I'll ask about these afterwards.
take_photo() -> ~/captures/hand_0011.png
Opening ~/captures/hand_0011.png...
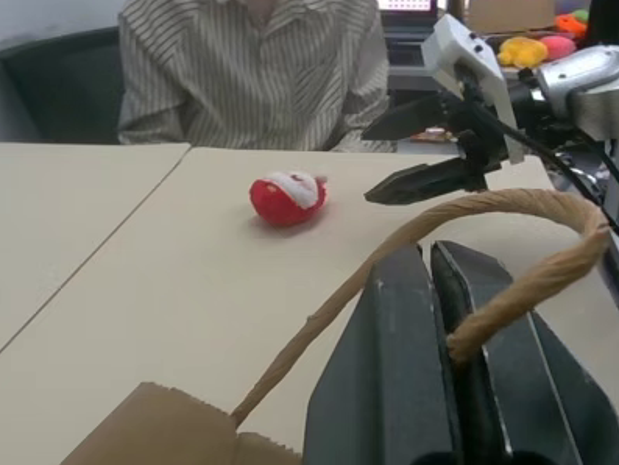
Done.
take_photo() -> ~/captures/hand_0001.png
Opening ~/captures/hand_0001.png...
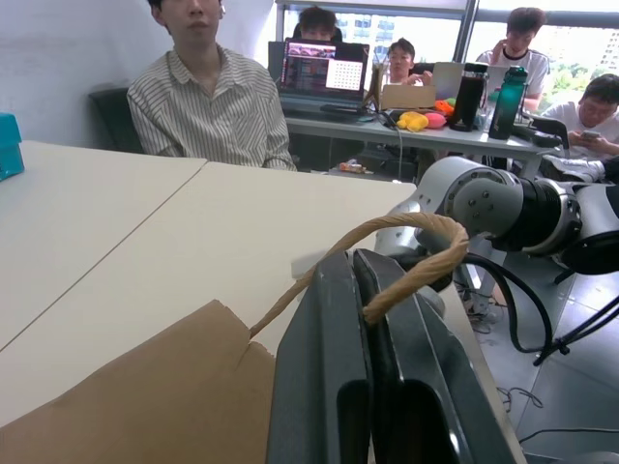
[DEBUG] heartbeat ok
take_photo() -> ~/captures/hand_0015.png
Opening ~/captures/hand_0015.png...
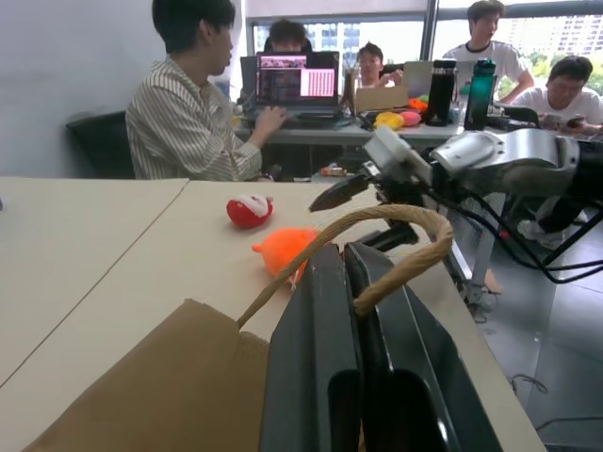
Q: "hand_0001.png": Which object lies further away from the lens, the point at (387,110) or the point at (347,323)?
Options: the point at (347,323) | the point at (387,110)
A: the point at (387,110)
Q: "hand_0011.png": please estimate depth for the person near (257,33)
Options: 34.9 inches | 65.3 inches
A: 34.9 inches
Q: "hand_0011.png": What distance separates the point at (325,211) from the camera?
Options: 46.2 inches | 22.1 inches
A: 22.1 inches
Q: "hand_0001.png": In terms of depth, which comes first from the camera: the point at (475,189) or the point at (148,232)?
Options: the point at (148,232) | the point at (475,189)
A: the point at (475,189)
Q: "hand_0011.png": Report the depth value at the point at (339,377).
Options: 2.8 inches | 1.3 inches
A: 2.8 inches
